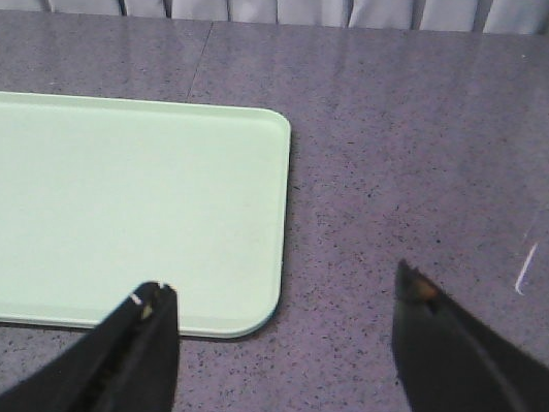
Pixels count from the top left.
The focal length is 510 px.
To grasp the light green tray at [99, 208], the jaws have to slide left.
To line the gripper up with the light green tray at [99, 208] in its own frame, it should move 14.6 cm to the left and 10.0 cm down.
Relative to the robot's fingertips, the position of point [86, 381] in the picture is lower.
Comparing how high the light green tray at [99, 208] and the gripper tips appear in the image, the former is higher.
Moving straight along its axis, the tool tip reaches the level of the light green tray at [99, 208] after 28.0 cm.
